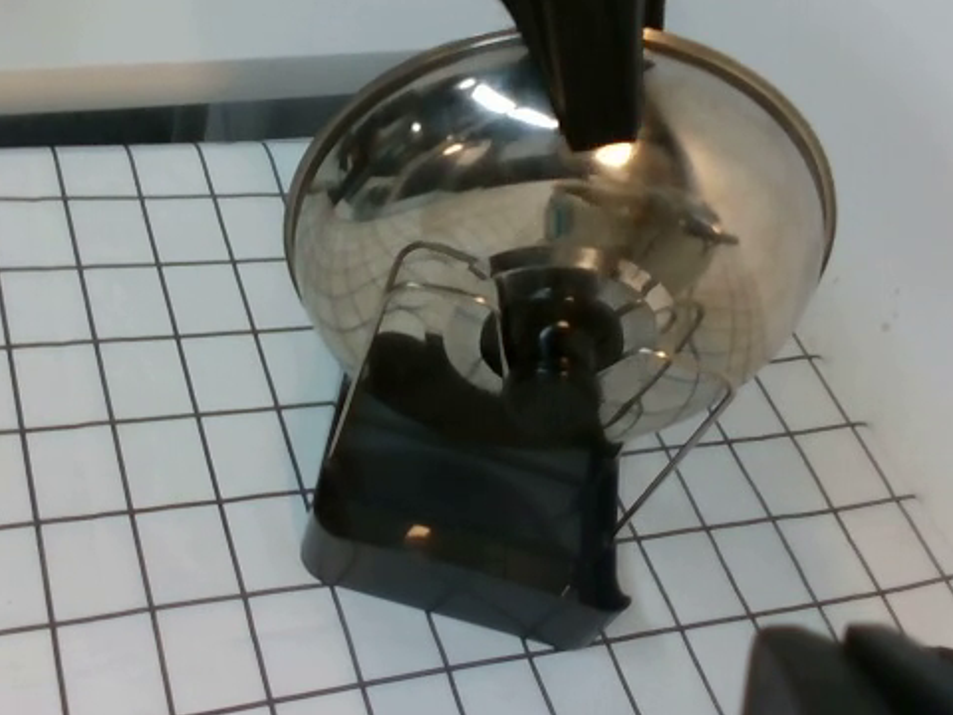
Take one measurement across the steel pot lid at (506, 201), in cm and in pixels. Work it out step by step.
Real size ≈ 19.1 cm
Endpoints: (309, 151), (817, 281)
Size in pixels = sqrt((817 - 309)^2 + (281 - 151)^2) = 524 px
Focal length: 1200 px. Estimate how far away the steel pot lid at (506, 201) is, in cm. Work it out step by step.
Distance from the camera = focal length * real size / size in pixels = 1200 * 19.1 / 524 = 43.7 cm
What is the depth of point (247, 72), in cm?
78.7
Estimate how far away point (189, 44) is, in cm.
77.2
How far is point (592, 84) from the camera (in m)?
0.374
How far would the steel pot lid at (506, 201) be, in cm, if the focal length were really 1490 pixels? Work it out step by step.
Distance from the camera = focal length * real size / size in pixels = 1490 * 19.1 / 524 = 54.3 cm
